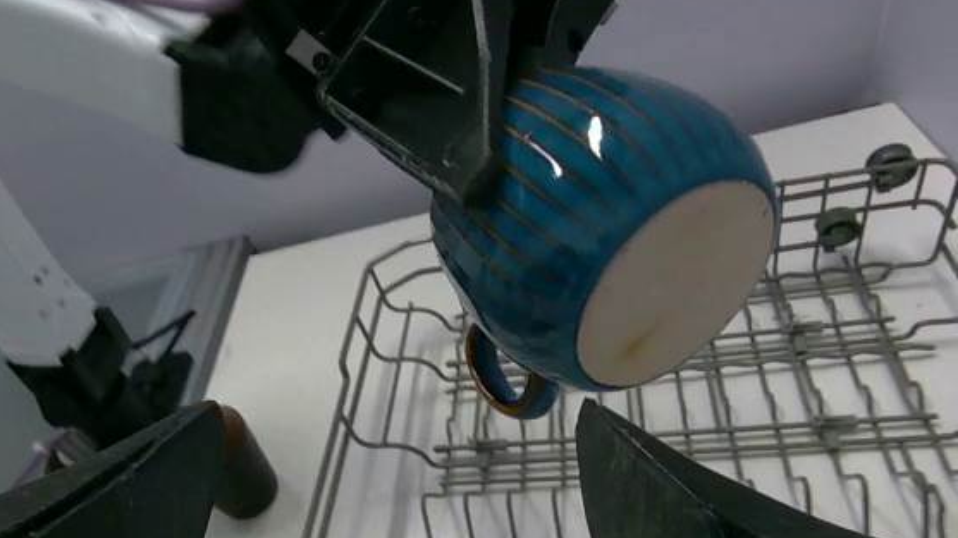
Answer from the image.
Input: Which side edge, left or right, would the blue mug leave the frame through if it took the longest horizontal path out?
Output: left
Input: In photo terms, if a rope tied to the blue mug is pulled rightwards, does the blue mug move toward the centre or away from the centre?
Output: away from the centre
